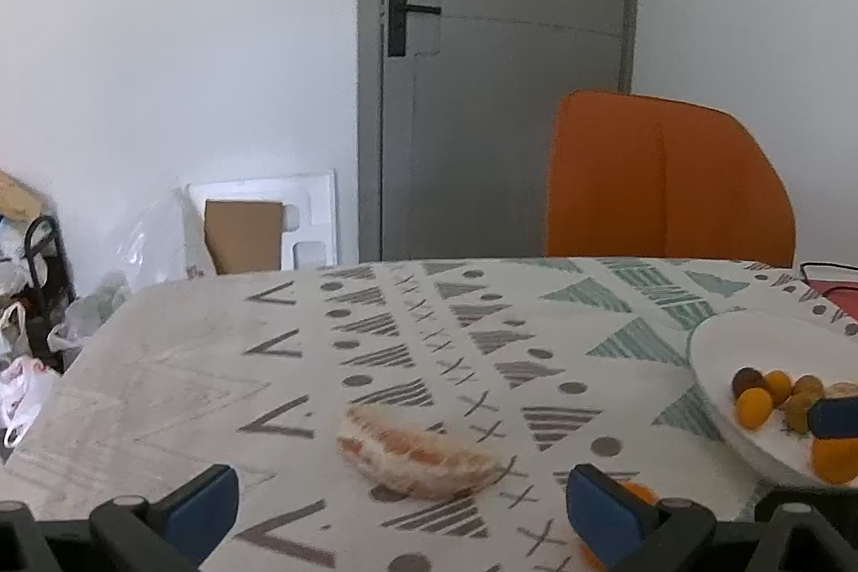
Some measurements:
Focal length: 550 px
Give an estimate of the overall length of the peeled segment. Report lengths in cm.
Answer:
8.2
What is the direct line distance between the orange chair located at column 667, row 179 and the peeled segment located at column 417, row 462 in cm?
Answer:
71.6
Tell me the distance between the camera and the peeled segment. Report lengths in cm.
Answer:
25.9
